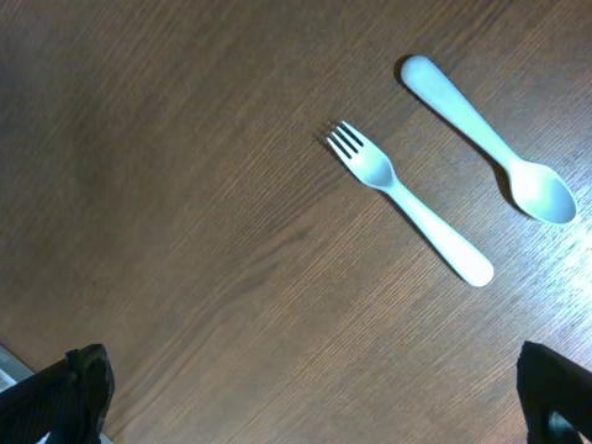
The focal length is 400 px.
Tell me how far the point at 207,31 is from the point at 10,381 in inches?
12.49

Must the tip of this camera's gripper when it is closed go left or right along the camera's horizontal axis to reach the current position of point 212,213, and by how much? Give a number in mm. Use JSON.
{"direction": "left", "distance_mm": 67}

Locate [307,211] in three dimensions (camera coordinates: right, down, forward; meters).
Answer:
(0.009, -0.008, 0.306)

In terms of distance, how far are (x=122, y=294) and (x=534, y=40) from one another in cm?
36.5

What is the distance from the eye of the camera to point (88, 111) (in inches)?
12.29

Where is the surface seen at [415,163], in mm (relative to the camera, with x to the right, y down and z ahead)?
(88, -43, 292)

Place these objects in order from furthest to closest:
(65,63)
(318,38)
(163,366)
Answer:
(163,366) > (65,63) > (318,38)

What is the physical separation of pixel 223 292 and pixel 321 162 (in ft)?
0.426

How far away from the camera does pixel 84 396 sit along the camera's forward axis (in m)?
0.085

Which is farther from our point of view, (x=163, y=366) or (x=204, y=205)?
(x=163, y=366)

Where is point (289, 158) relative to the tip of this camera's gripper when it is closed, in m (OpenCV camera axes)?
(-0.007, -0.082, 0.206)

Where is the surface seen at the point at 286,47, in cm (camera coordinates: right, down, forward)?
(-0.6, -12.7, 28.9)

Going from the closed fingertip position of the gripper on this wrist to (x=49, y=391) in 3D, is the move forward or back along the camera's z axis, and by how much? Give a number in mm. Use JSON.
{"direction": "back", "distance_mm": 20}

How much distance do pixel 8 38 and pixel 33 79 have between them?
0.035m

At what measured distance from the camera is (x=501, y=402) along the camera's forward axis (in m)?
0.314

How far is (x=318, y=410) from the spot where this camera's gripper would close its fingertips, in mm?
266

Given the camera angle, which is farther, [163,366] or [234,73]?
[163,366]

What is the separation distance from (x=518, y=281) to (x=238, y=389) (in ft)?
0.785

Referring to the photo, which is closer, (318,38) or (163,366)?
(318,38)

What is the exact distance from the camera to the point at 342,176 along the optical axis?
29.9 cm

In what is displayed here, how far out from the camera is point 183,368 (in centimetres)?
33.8

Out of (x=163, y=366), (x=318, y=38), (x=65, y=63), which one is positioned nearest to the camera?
(x=318, y=38)

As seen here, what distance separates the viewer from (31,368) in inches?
13.87

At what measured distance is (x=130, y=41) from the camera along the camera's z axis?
0.300 m

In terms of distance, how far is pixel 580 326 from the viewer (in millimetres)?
298

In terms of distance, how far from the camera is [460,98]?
0.274 meters

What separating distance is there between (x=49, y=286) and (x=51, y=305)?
1.6 cm
